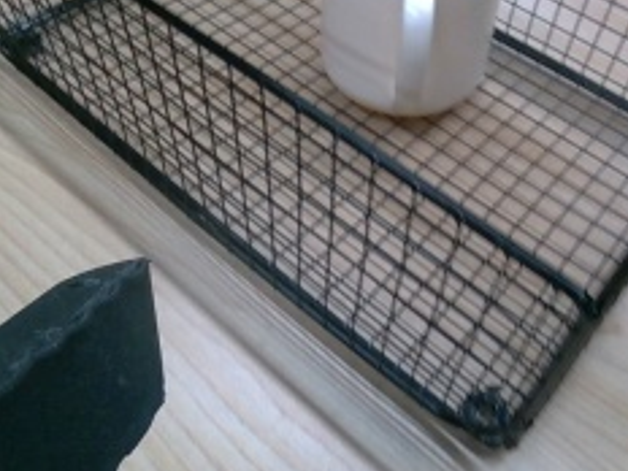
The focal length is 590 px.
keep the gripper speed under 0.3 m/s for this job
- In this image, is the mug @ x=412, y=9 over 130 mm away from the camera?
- Yes
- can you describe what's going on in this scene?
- a black wire mesh basket sits on a light wood-look surface, with a pale mug inside it near the top of the view. a dark, angular piece, likely part of the gripper, pokes in from the lower left. the picture is a bit blurry.
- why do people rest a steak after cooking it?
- resting helps the meat hold on to its juices when you cut it.
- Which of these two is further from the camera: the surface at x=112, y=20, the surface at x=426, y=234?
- The surface at x=112, y=20
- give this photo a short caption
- white mug in a black wire basket
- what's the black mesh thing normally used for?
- holding or organizing small items
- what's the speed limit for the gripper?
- 0.3 m/s
